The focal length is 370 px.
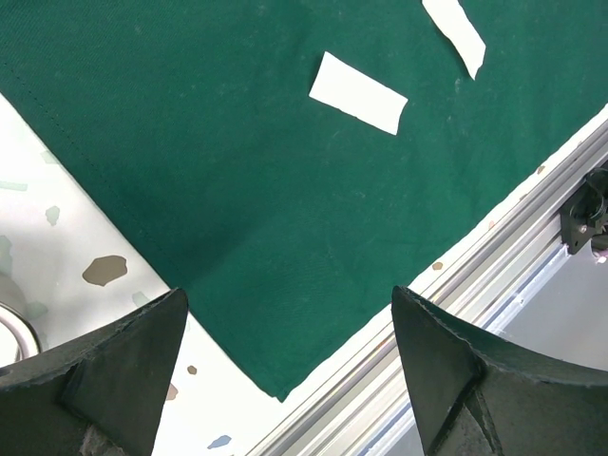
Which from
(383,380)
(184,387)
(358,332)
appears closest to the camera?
(184,387)

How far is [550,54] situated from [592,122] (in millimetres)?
120

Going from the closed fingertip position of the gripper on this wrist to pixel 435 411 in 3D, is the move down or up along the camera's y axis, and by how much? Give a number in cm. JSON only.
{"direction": "down", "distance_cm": 2.5}

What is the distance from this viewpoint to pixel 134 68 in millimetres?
154

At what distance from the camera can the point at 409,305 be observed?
125mm

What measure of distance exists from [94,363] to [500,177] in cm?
31.7

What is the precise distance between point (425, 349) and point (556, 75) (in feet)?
1.030

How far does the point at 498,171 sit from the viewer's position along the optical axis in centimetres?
30.6

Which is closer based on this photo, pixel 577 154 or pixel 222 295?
pixel 222 295

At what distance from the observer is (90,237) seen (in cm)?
16.6

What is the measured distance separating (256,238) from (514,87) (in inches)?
9.29

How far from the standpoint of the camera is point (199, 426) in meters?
0.227

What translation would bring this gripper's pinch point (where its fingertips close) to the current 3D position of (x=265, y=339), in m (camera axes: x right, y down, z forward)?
(-0.020, 0.043, 0.083)

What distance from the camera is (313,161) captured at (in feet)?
0.695

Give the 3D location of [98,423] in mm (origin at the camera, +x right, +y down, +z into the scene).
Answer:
(-48, 44, 83)

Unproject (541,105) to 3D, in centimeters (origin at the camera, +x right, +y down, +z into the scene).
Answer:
(19.6, -10.6, 31.1)

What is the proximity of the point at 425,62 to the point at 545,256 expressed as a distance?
11.23 inches

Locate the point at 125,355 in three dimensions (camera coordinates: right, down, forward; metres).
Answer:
(-0.048, 0.033, 0.097)

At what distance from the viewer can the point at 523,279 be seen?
39.1 centimetres

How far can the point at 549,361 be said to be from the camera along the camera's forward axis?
7.7 centimetres

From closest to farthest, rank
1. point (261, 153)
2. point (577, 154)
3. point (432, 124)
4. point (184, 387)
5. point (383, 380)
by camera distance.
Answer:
point (261, 153) → point (184, 387) → point (432, 124) → point (383, 380) → point (577, 154)

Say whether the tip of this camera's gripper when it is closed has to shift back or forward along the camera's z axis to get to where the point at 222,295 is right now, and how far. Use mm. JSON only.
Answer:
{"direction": "forward", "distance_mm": 59}

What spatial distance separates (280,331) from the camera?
23.6 centimetres

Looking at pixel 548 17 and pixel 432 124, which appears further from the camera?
pixel 548 17

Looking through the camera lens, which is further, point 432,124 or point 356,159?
point 432,124

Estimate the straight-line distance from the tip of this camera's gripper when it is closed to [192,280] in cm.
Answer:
7.1

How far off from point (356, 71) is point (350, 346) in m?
0.189
